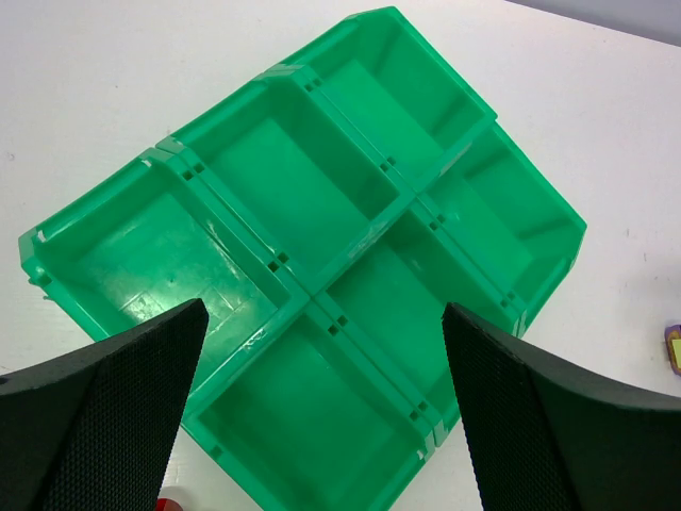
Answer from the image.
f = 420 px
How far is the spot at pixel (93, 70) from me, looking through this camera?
~14.6 inches.
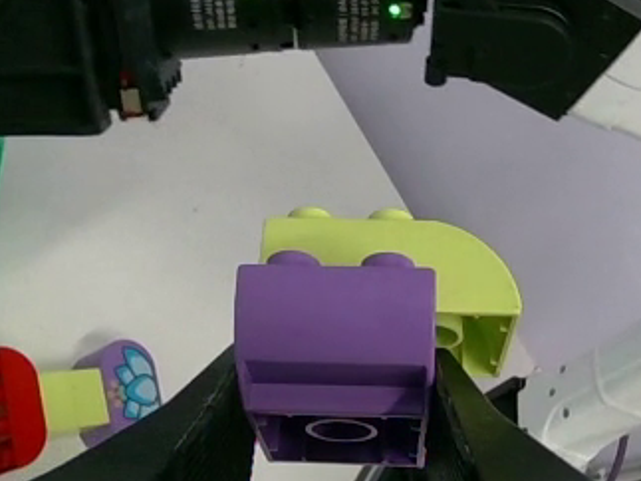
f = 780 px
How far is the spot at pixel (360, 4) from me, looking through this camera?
~12.0 inches.
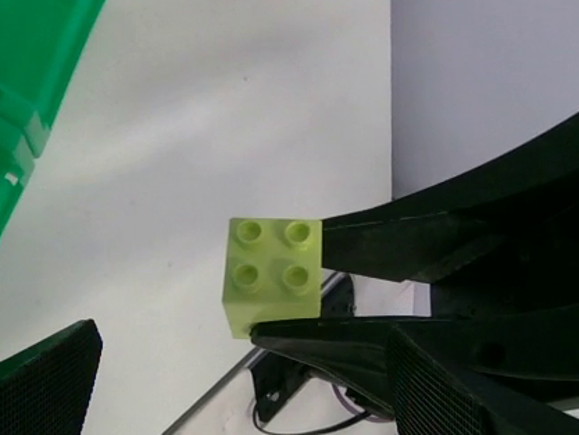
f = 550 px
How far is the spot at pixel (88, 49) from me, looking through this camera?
~12.7 inches.
